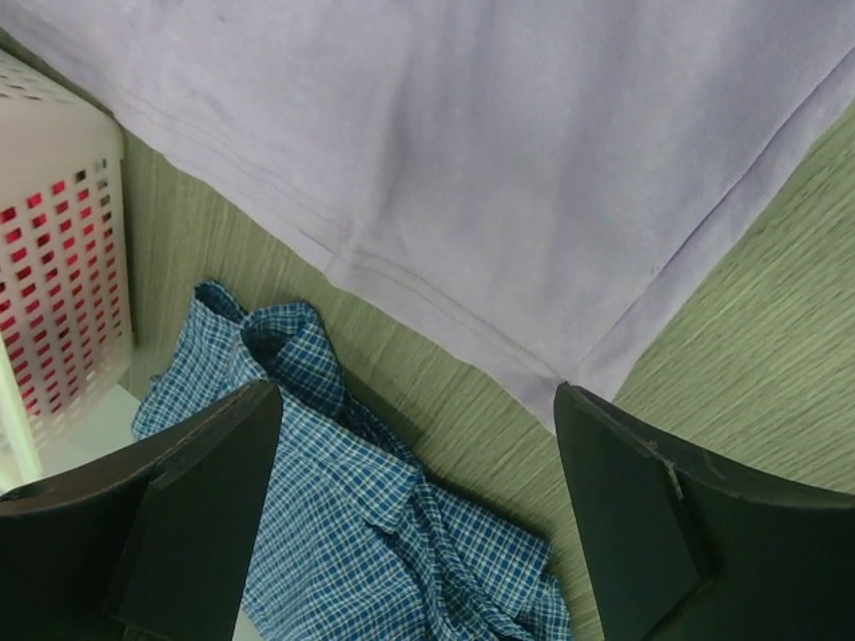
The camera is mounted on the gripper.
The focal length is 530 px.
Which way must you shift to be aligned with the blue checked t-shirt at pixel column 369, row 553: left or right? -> left
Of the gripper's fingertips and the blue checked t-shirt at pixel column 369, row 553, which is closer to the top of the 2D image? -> the gripper's fingertips
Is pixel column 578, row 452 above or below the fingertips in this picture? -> below
